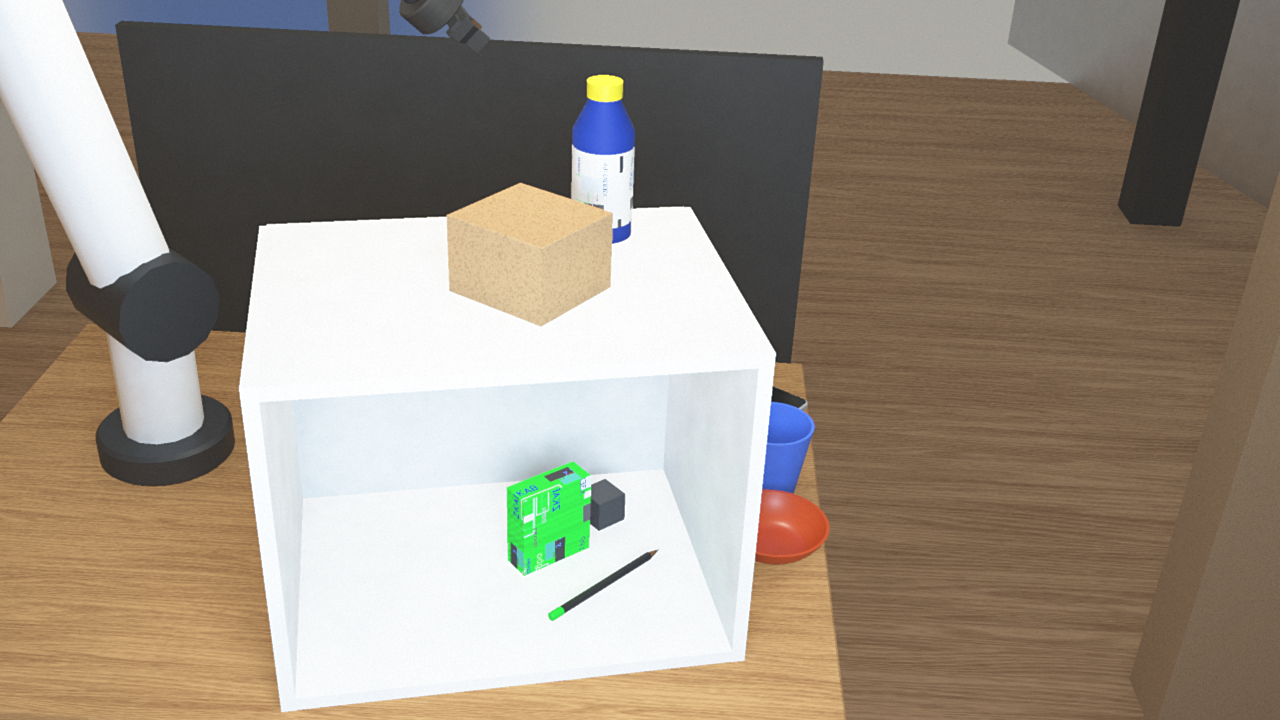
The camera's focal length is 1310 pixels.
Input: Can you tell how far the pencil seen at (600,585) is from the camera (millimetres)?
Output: Around 1179 millimeters.
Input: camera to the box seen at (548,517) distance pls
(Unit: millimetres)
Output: Around 1185 millimeters.
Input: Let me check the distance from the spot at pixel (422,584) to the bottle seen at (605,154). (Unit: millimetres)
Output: Around 419 millimeters.
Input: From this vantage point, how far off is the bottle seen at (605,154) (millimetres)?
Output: Around 1098 millimeters.
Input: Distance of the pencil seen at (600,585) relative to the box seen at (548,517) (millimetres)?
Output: Around 77 millimeters.
